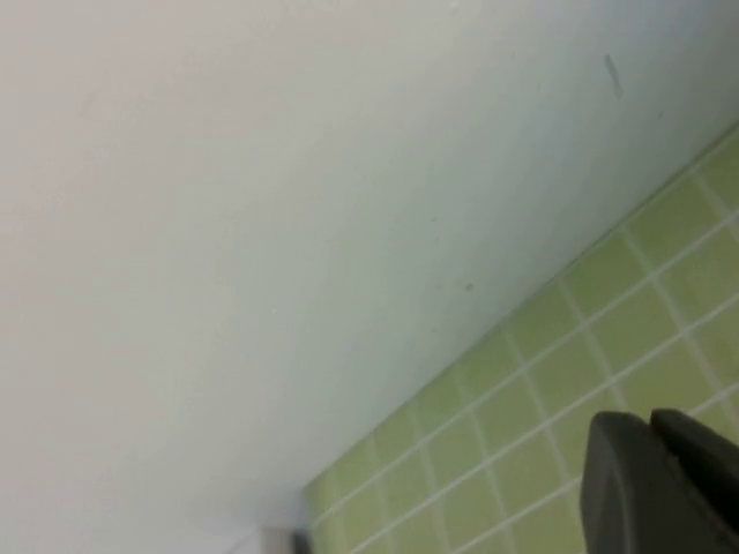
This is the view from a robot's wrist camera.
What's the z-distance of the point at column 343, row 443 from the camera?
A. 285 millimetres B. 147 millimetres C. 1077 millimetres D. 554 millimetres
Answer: D. 554 millimetres
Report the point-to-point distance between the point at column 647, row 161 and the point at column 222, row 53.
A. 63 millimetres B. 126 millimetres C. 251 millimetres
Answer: C. 251 millimetres
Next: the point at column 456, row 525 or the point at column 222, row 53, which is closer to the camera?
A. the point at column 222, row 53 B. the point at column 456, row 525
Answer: A. the point at column 222, row 53
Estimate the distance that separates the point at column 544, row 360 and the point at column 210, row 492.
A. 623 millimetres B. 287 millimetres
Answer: B. 287 millimetres
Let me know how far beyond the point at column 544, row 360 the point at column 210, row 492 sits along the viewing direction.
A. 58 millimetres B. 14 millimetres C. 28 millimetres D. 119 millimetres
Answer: D. 119 millimetres
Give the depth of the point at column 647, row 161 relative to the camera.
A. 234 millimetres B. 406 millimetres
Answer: B. 406 millimetres
